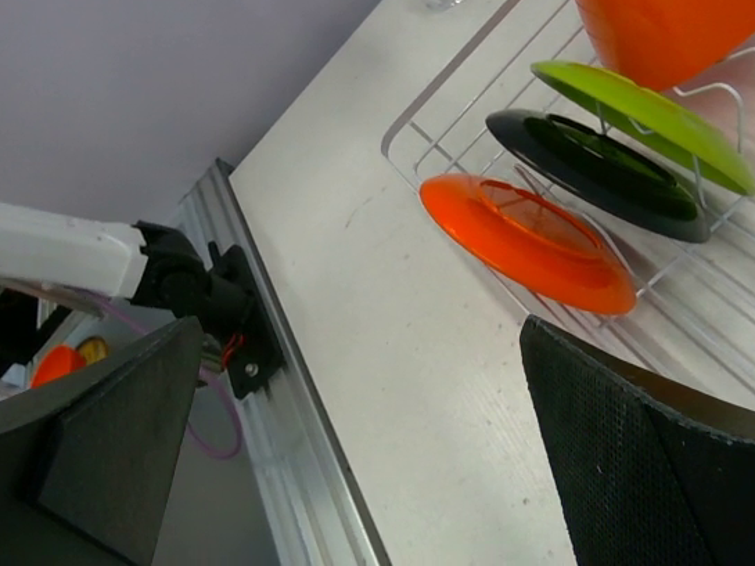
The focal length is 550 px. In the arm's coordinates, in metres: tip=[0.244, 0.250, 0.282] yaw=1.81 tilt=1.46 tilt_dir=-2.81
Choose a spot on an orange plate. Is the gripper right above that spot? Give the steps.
Orange plate: at (528, 240)
Spot straight below the gripper: (635, 451)
Offset right in the picture ≈ -0.002 m
Offset up in the picture ≈ 0.094 m
Picture right, in the arm's axes = (cos(yaw), sin(yaw)) = (cos(1.81), sin(1.81)) = (-0.237, 0.972)
Picture up, in the arm's axes = (-sin(yaw), cos(yaw)) = (-0.972, -0.237)
Move = offset right × picture right + offset up × picture up = -0.002 × (-0.237, 0.972) + 0.094 × (-0.972, -0.237) = (-0.091, -0.024) m
New position = tip + move = (0.244, 0.250) + (-0.091, -0.024) = (0.153, 0.226) m
Distance to move = √((-0.091)² + (-0.024)²) = 0.094 m
Lined up (within 0.02 m)? 0.094 ≥ 0.02, so no
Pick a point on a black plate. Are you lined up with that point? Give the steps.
Black plate: at (583, 161)
Spot straight below the gripper: (635, 451)
Offset right in the picture ≈ 0.038 m, ignoring height (the point only appears left of the landing spot because of the viewpoint)
Offset up in the picture ≈ 0.127 m
Picture right, in the arm's axes = (cos(yaw), sin(yaw)) = (cos(1.81), sin(1.81)) = (-0.237, 0.972)
Picture up, in the arm's axes = (-sin(yaw), cos(yaw)) = (-0.972, -0.237)
Move = offset right × picture right + offset up × picture up = 0.038 × (-0.237, 0.972) + 0.127 × (-0.972, -0.237) = (-0.132, 0.007) m
New position = tip + move = (0.244, 0.250) + (-0.132, 0.007) = (0.112, 0.257) m
Distance to move = √((-0.132)² + 0.007²) = 0.132 m
Lined up (within 0.02 m)? 0.132 ≥ 0.02, so no
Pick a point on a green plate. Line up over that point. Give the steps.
Green plate: at (649, 116)
Spot straight below the gripper: (635, 451)
Offset right in the picture ≈ 0.075 m
Offset up in the picture ≈ 0.128 m
Picture right, in the arm's axes = (cos(yaw), sin(yaw)) = (cos(1.81), sin(1.81)) = (-0.237, 0.972)
Picture up, in the arm's axes = (-sin(yaw), cos(yaw)) = (-0.972, -0.237)
Move = offset right × picture right + offset up × picture up = 0.075 × (-0.237, 0.972) + 0.128 × (-0.972, -0.237) = (-0.142, 0.043) m
New position = tip + move = (0.244, 0.250) + (-0.142, 0.043) = (0.102, 0.293) m
Distance to move = √((-0.142)² + 0.043²) = 0.148 m
Lined up before the move (within 0.02 m)? 0.148 ≥ 0.02, so no
